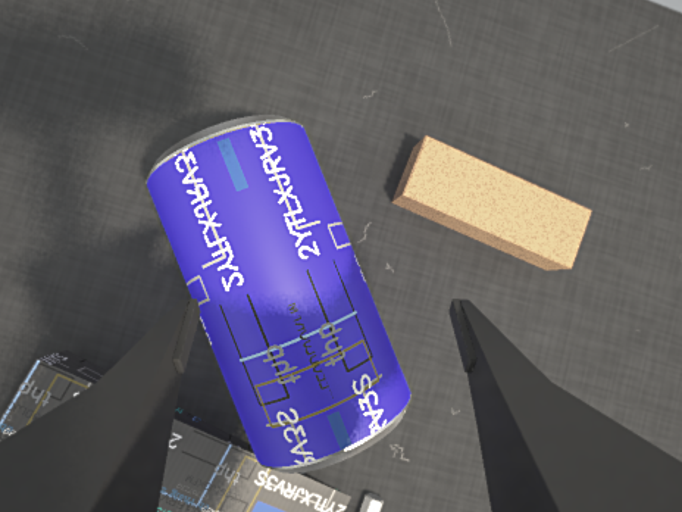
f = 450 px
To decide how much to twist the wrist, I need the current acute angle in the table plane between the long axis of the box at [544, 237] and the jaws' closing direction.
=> about 22°
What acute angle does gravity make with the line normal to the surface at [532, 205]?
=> about 0°
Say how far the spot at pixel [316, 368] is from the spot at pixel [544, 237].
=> about 5.1 inches
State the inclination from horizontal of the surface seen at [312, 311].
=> about 11°
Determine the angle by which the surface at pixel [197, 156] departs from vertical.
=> about 73°
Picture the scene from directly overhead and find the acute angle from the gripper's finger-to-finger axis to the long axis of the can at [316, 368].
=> about 68°
